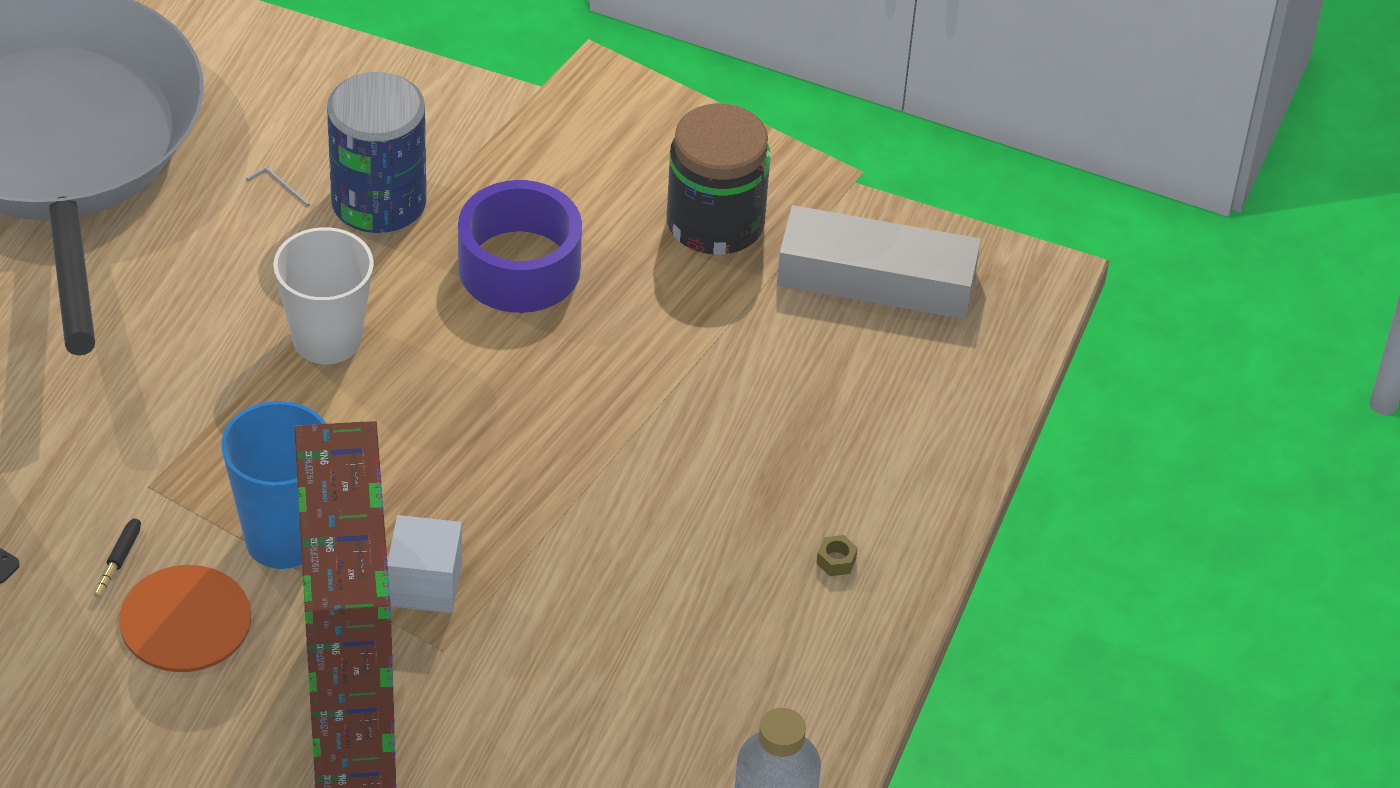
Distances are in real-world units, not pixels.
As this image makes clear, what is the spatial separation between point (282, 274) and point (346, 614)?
0.47 metres

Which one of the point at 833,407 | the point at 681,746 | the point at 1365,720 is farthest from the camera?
the point at 1365,720

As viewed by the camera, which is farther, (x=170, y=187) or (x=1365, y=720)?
(x=1365, y=720)

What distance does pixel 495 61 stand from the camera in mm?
3939

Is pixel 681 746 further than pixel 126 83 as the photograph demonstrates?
No

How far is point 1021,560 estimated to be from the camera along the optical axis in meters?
3.52

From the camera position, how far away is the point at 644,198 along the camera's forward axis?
113.63 inches

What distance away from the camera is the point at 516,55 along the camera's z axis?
3.95m

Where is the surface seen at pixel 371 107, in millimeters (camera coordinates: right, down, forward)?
(-249, -217, 2783)

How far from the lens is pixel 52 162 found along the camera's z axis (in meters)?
2.88

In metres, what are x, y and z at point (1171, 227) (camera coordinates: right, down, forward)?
(0.490, -0.173, 3.823)

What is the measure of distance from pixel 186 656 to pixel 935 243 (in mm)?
664

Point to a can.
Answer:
(377, 152)

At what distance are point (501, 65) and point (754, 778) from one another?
1662 mm

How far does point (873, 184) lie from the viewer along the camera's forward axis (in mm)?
3844

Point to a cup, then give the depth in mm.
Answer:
[267, 479], 2635 mm

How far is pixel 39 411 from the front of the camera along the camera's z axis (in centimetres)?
271.7

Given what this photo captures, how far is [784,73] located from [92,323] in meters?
1.40

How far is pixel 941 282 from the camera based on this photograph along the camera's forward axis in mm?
2793
